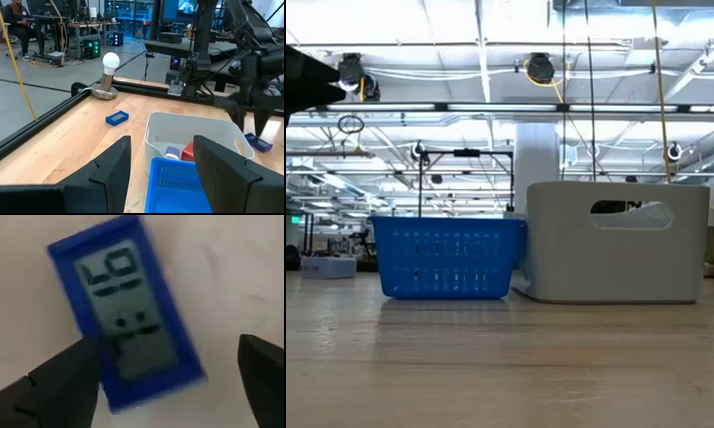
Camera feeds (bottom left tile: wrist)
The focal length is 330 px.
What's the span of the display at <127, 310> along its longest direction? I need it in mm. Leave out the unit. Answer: 63
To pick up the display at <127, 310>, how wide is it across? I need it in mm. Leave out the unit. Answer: 34
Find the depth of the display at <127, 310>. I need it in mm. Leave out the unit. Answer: 111
